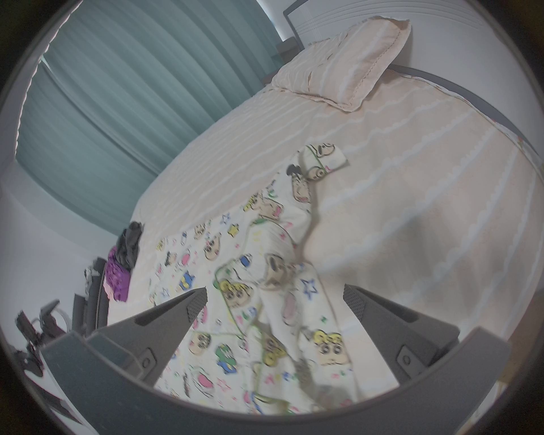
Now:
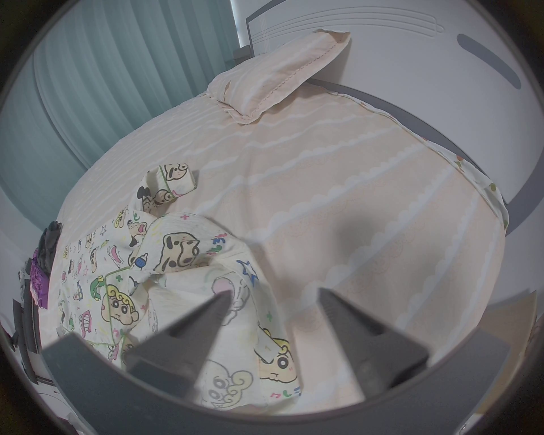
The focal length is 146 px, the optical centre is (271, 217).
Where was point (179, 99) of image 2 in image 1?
[237, 100]
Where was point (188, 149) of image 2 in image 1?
[304, 137]
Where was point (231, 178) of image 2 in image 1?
[375, 160]
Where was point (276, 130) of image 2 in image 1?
[386, 117]
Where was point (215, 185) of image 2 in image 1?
[363, 166]
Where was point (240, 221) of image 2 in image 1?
[404, 194]
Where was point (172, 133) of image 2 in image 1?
[264, 126]
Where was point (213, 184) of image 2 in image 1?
[360, 165]
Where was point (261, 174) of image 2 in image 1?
[400, 156]
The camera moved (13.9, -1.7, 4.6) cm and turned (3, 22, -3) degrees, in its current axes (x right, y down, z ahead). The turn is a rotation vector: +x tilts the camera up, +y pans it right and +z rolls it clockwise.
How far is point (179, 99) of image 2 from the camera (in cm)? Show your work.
Match in image 1: (237, 100)
Lens distortion: too large to triangulate
Depth: about 90.2 cm
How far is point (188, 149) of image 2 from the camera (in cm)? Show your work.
Match in image 1: (304, 137)
Lens distortion: too large to triangulate
Depth: about 26.9 cm
